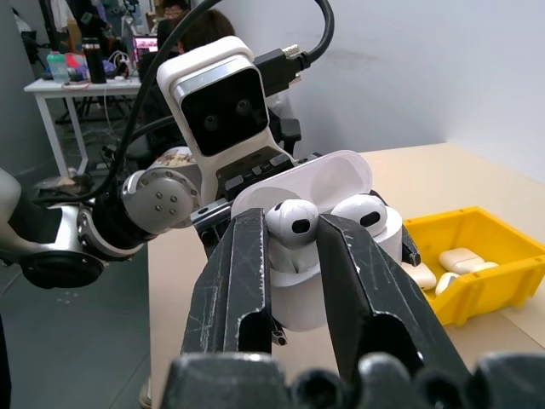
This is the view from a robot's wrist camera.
* **sensor-to-spot at (406, 285) distance:** 0.06 m.
* **lens-to-spot at (77, 74) distance:** 1.59 m.
* **line length the spot at (77, 74) to the spot at (446, 301):** 1.82 m.
* **closest between the spot at (446, 301) and the spot at (262, 89):** The spot at (262, 89).
* **nearer item, the spot at (187, 196) vs the spot at (342, 158):** The spot at (342, 158).
